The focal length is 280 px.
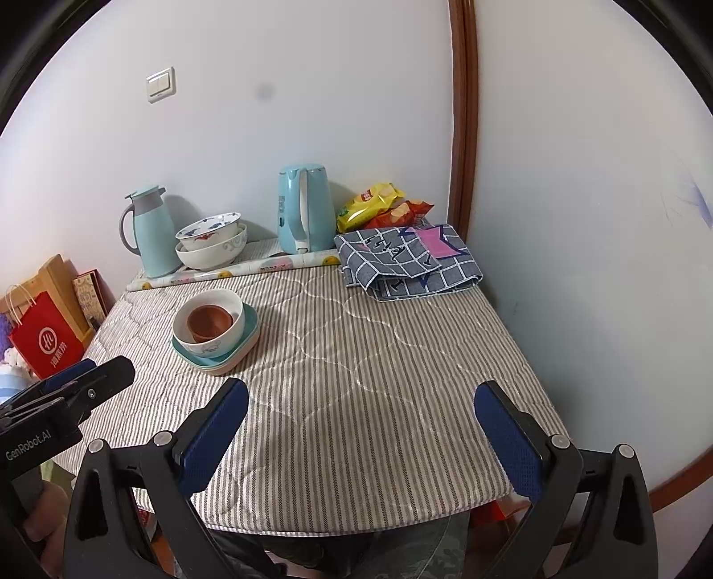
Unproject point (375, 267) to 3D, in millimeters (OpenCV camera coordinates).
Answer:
(24, -63, 475)

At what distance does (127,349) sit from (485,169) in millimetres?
934

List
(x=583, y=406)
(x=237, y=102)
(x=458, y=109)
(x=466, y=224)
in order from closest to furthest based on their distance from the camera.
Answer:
(x=583, y=406)
(x=237, y=102)
(x=458, y=109)
(x=466, y=224)

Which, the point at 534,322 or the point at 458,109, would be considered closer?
the point at 534,322

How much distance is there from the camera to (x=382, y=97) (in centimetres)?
56.0

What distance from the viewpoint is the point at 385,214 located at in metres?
0.620

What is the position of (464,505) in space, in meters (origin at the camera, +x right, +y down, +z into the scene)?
(0.113, 0.222, 0.227)

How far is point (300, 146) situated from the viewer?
0.613 metres

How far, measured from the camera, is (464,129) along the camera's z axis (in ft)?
1.952

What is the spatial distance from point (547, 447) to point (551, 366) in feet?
1.709

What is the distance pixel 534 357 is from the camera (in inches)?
20.29

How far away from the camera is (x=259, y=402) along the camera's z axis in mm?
336

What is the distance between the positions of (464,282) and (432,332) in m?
0.144

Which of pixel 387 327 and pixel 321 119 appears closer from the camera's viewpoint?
pixel 387 327

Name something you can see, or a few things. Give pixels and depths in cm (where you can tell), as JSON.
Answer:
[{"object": "red bag", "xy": [43, 335]}, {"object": "bench", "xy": [366, 401], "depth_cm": 34.2}]

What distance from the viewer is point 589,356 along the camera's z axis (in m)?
0.348

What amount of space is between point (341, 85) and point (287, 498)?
0.816 metres

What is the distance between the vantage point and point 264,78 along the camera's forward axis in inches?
18.97
